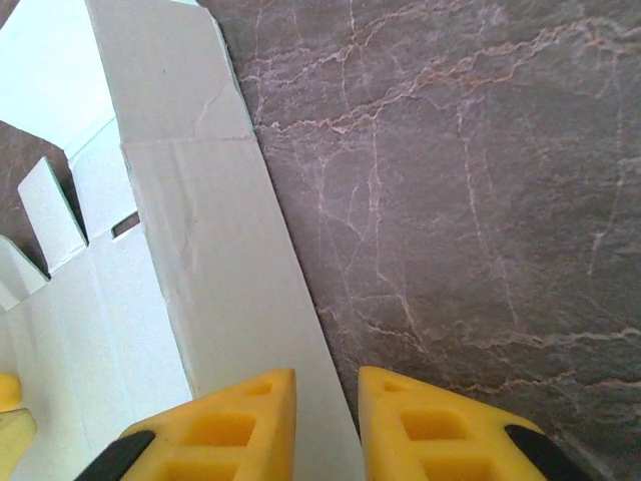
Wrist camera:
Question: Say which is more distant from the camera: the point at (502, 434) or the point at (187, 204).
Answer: The point at (187, 204).

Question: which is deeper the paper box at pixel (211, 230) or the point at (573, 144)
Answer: The paper box at pixel (211, 230).

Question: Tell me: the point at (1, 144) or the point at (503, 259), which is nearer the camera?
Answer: The point at (503, 259).

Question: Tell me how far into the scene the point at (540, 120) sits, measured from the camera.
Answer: ~8 centimeters.

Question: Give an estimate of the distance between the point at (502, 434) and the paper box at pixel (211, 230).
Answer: ~8 centimeters.

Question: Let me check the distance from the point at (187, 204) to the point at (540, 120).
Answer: ~8 centimeters.

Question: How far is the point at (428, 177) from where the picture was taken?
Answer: ~9 centimeters.

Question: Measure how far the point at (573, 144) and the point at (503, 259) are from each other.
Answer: ~3 centimeters.

